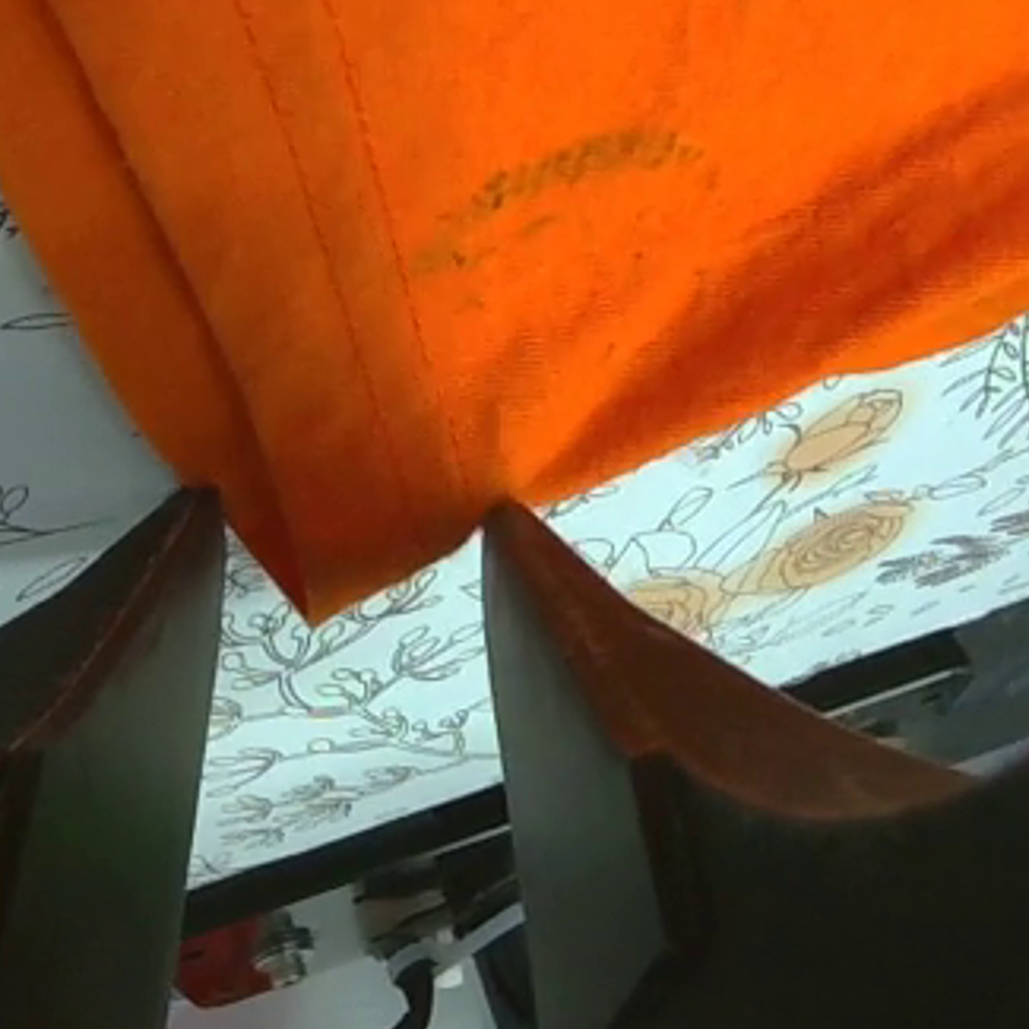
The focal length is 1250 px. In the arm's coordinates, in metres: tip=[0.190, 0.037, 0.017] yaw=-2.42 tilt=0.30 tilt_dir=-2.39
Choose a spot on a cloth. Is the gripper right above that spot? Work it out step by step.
Cloth: at (514, 36)
Spot straight below the gripper: (346, 522)
Gap right in the image ≈ 0.016 m
Gap up in the image ≈ 0.065 m
Image right, in the arm's axes = (cos(yaw), sin(yaw)) = (cos(-2.42), sin(-2.42)) = (-0.751, -0.661)
Image up, in the arm's axes = (-sin(yaw), cos(yaw)) = (0.661, -0.751)
Move = gap right × image right + gap up × image up = 0.016 × (-0.751, -0.661) + 0.065 × (0.661, -0.751) = (0.031, -0.059) m
Goal = tip + move = (0.190, 0.037) + (0.031, -0.059) = (0.221, -0.022) m
Length of the move = √(0.031² + (-0.059)²) = 0.067 m
Lined up (within 0.02 m)? 0.067 ≥ 0.02, so no
